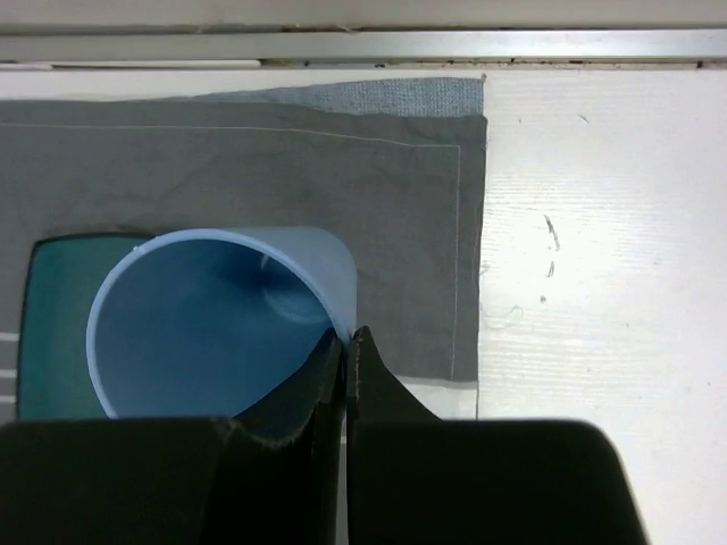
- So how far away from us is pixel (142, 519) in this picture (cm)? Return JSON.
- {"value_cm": 2.9}
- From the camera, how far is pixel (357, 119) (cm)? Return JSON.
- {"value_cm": 32.5}
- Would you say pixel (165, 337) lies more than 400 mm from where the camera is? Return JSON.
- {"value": false}
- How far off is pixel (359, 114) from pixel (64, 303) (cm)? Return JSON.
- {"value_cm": 27.1}
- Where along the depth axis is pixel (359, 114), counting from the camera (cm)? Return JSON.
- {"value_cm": 32.6}
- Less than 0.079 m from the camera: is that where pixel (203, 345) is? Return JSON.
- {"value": false}
